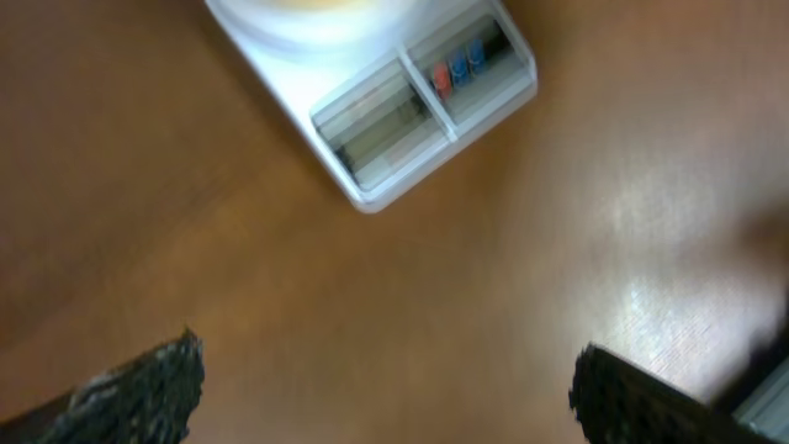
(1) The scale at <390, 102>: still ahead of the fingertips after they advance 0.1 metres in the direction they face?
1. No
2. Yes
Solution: 2
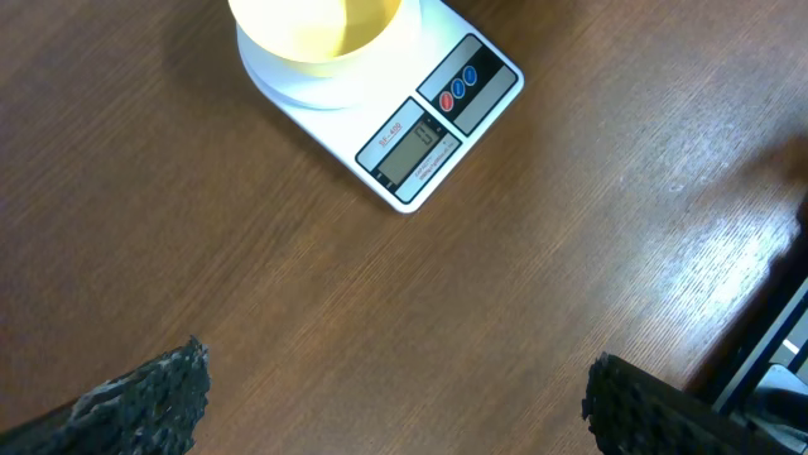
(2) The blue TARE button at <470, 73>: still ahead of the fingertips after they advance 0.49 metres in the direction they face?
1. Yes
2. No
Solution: 2
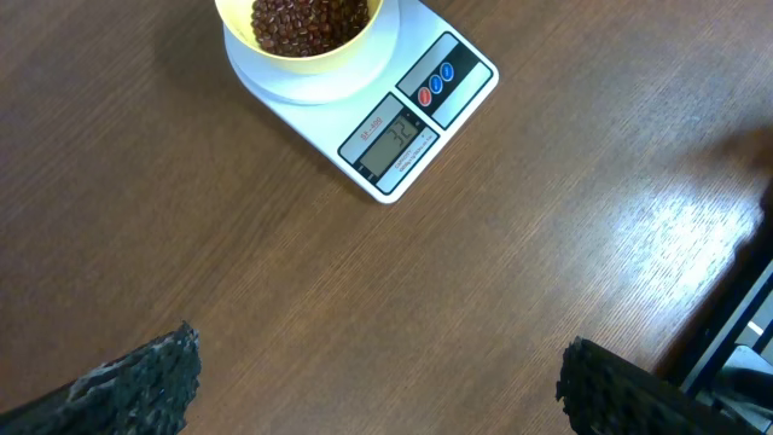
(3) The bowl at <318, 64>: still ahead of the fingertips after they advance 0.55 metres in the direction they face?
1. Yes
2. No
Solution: 2
